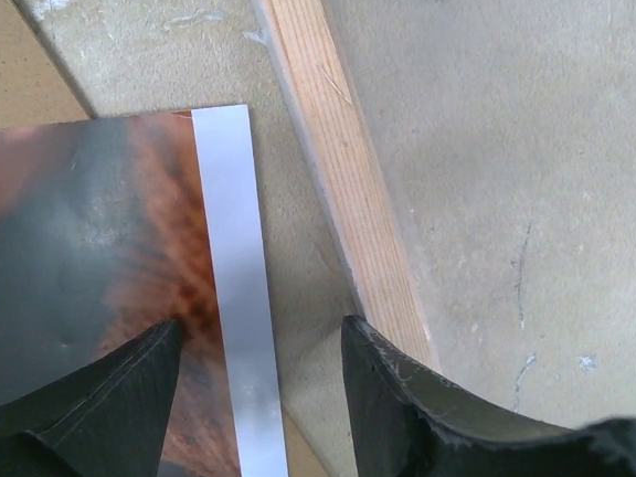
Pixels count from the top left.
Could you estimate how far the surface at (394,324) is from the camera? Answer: approximately 6.0 inches
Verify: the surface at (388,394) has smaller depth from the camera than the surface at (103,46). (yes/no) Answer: yes
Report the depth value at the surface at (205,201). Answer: approximately 5.5 inches
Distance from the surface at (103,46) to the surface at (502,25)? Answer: approximately 4.6 inches
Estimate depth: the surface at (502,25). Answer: approximately 5.7 inches
